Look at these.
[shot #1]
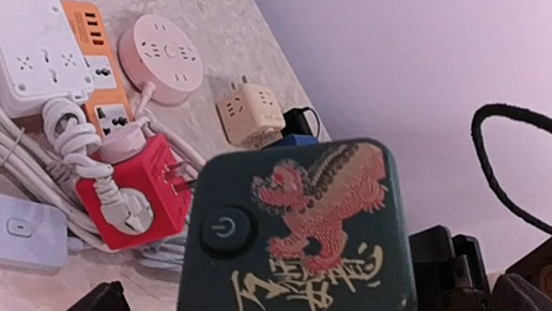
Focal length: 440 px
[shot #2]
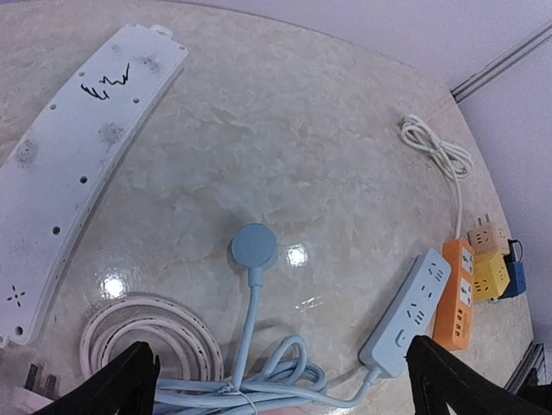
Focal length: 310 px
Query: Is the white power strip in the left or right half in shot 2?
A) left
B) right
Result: B)
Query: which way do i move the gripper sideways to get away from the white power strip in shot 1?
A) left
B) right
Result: B)
